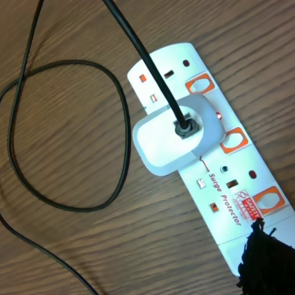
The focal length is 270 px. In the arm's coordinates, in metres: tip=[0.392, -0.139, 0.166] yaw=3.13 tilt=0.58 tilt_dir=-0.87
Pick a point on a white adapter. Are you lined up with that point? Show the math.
White adapter: at (174, 140)
Going straight down, the gripper lands at: (185, 186)
Gap right in the image ≈ -0.003 m
Gap up in the image ≈ 0.039 m
Image right, in the arm's axes = (cos(yaw), sin(yaw)) = (cos(3.13), sin(3.13)) = (-1.000, 0.012)
Image up, in the arm's axes = (-sin(yaw), cos(yaw)) = (-0.012, -1.000)
Move = gap right * image right + gap up * image up = -0.003 * (-1.000, 0.012) + 0.039 * (-0.012, -1.000) = (0.003, -0.039) m
New position = tip + move = (0.392, -0.139) + (0.003, -0.039) = (0.395, -0.178) m
Length of the move = sqrt(0.003^2 + (-0.039)^2) = 0.039 m
Lined up (within 0.02 m)? 0.039 >= 0.02, so no
